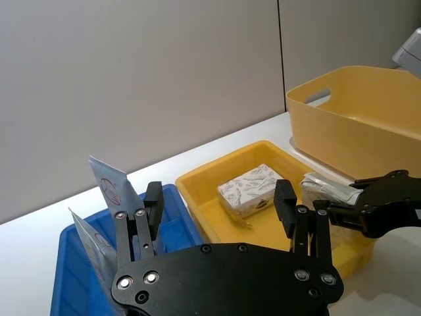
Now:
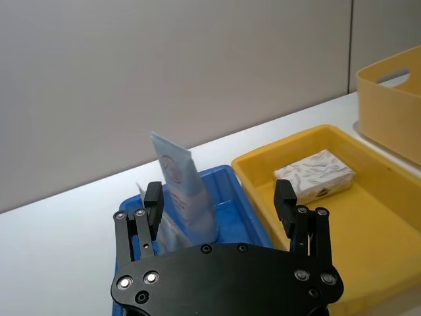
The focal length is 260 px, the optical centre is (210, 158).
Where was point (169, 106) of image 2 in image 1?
[114, 128]
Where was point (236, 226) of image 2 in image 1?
[183, 243]
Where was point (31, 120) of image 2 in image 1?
out of view
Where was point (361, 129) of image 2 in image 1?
[296, 144]
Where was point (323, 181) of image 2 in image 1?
[261, 193]
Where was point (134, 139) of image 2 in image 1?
[78, 162]
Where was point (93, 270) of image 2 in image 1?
[28, 308]
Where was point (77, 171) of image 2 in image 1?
[13, 200]
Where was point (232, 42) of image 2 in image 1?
[174, 66]
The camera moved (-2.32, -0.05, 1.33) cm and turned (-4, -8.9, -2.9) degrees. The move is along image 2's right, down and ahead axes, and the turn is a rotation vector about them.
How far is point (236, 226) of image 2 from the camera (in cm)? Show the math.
In image 1: (183, 243)
Lens distortion: small
With the camera's turn undone = (183, 243) rotated by (4, 8.9, 2.9) degrees = (220, 223)
Shift in x = 220 - 236 = -16 px
Pixels from centre = 220 - 210 = 10 px
Depth = (focal length * move right - pixels from centre * move ahead) / shift = (260 * (-2.32) - 10 * 1.33) / (-16) = (-603.2 - 13.3) / (-16) = -616.5 / (-16) = 38.5 cm
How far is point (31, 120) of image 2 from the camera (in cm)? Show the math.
In image 1: out of view, so can't triangulate
Depth by eye ~ 43.9 cm
